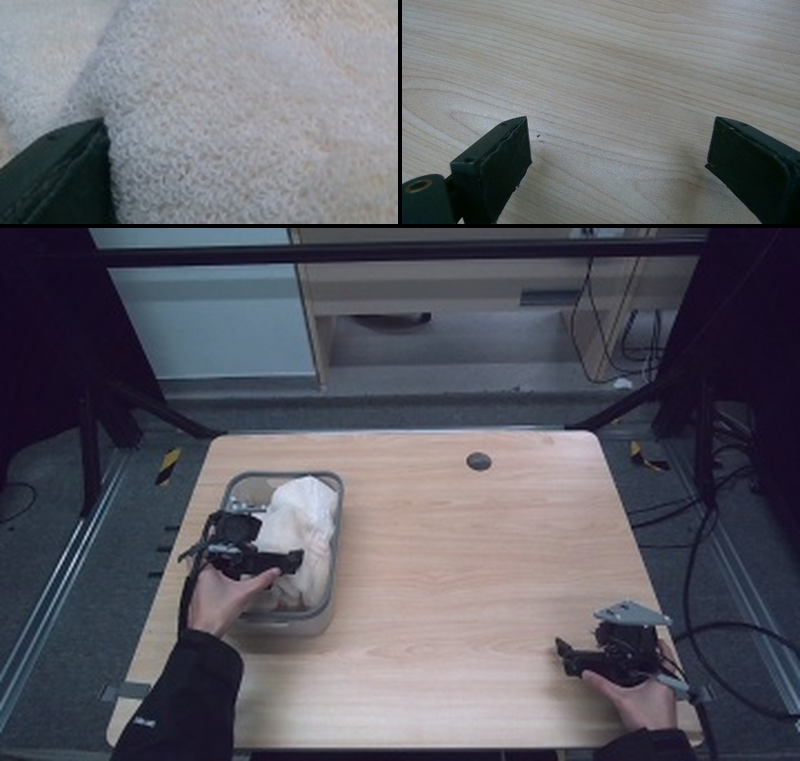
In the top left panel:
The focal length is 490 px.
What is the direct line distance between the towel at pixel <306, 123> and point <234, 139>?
~1.2 cm
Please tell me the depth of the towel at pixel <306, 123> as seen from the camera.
~7.5 cm
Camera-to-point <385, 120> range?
~7.4 cm
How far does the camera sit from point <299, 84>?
~8.8 cm
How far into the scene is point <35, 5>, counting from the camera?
~14.8 cm
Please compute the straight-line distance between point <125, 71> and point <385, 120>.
~4.5 cm
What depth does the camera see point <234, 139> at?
~7.7 cm
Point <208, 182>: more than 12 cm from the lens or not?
no
